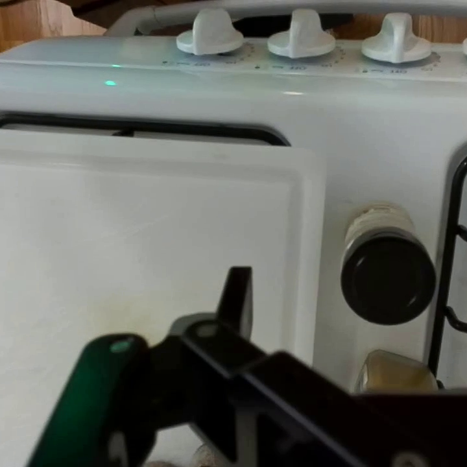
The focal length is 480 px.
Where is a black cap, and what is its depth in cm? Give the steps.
Position in the image: (387, 274)
Edge pixels: (341, 277), (435, 277)
Apparent size = 435 - 341 = 94 px
Physical size ≈ 4.5 cm
Depth = focal length · physical size / apparent size = 480 · 4.5 / 94 = 23.0 cm
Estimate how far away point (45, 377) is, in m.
0.340
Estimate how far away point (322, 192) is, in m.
0.294
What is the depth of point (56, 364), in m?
0.337
